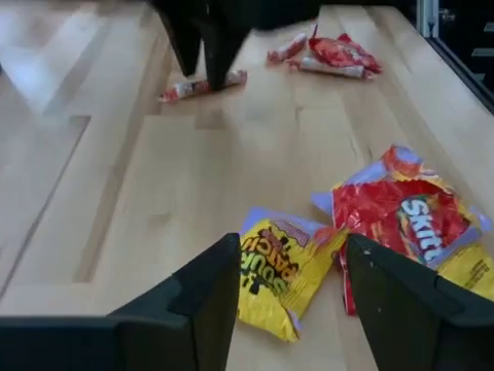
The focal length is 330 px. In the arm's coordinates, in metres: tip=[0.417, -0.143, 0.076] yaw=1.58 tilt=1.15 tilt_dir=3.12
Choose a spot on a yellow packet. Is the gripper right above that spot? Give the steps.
Yellow packet: pixel (289, 245)
Spot straight below the gripper: (277, 324)
Gap right in the picture ≈ 0.007 m
Gap up in the picture ≈ 0.044 m
Picture right, in the arm's axes = (cos(yaw), sin(yaw)) = (cos(1.58), sin(1.58)) = (-0.009, 1.000)
Picture up, in the arm's axes = (-sin(yaw), cos(yaw)) = (-1.000, -0.009)
Move = gap right · picture right + gap up · picture up = 0.007 · (-0.009, 1.000) + 0.044 · (-1.000, -0.009) = (-0.044, 0.007) m
Target = tip + move = (0.417, -0.143) + (-0.044, 0.007) = (0.373, -0.136) m
Distance to move = √((-0.044)² + 0.007²) = 0.045 m
Lined up (within 0.02 m)? 0.045 ≥ 0.02, so no
